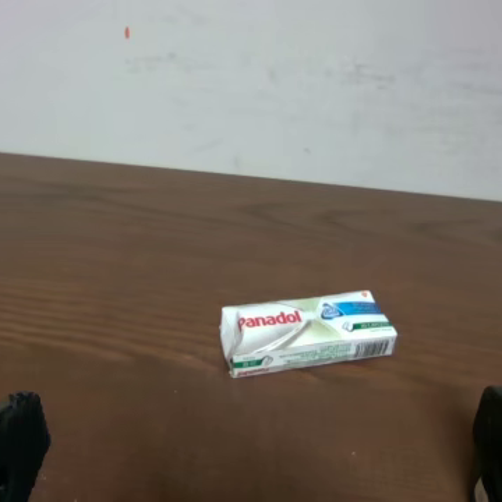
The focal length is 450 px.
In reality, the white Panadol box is 4.9 cm wide.
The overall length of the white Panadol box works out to 12.2 cm.
